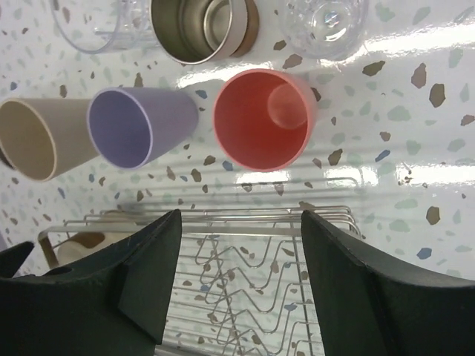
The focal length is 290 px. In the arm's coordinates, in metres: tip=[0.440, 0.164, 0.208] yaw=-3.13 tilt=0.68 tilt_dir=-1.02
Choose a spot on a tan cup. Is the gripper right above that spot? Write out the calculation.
Tan cup: at (30, 127)
Where the gripper would land: (309, 149)
Gap right in the image ≈ -0.298 m
Gap up in the image ≈ 0.020 m
Image right, in the arm's axes = (cos(yaw), sin(yaw)) = (cos(-3.13), sin(-3.13)) = (-1.000, -0.012)
Image up, in the arm's axes = (-sin(yaw), cos(yaw)) = (0.012, -1.000)
Move = gap right * image right + gap up * image up = -0.298 * (-1.000, -0.012) + 0.020 * (0.012, -1.000) = (0.298, -0.016) m
Target = tip + move = (0.440, 0.164) + (0.298, -0.016) = (0.738, 0.148) m
Length of the move = sqrt(0.298^2 + (-0.016)^2) = 0.298 m
Lined up (within 0.02 m)? 0.298 >= 0.02, so no
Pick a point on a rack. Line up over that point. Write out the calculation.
Rack: at (241, 300)
Where the gripper would land: (309, 149)
Gap right in the image ≈ -0.087 m
Gap up in the image ≈ -0.238 m
Image right, in the arm's axes = (cos(yaw), sin(yaw)) = (cos(-3.13), sin(-3.13)) = (-1.000, -0.012)
Image up, in the arm's axes = (-sin(yaw), cos(yaw)) = (0.012, -1.000)
Move = gap right * image right + gap up * image up = -0.087 * (-1.000, -0.012) + (-0.238) * (0.012, -1.000) = (0.084, 0.239) m
Target = tip + move = (0.440, 0.164) + (0.084, 0.239) = (0.524, 0.403) m
Length of the move = sqrt(0.084^2 + 0.239^2) = 0.253 m
Already lined up (within 0.02 m)? 0.253 >= 0.02, so no
